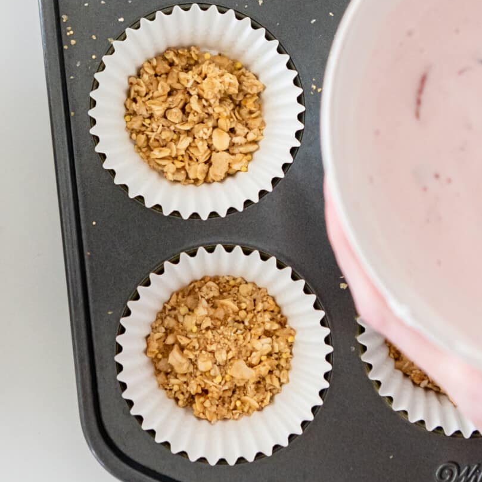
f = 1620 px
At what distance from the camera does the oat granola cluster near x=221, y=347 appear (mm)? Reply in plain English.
The camera is separated from the oat granola cluster near x=221, y=347 by 592 mm.
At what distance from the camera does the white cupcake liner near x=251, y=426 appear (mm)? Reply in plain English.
The camera is separated from the white cupcake liner near x=251, y=426 by 584 mm.
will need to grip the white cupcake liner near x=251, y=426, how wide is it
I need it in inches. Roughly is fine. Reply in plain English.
The true width of the white cupcake liner near x=251, y=426 is 3 in.
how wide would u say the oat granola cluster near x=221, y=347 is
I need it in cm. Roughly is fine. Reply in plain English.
To grasp the oat granola cluster near x=221, y=347, the gripper must open about 5 cm.
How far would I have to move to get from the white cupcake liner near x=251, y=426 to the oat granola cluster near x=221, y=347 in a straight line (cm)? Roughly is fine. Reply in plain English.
The distance separating the white cupcake liner near x=251, y=426 and the oat granola cluster near x=221, y=347 is roughly 3 cm.
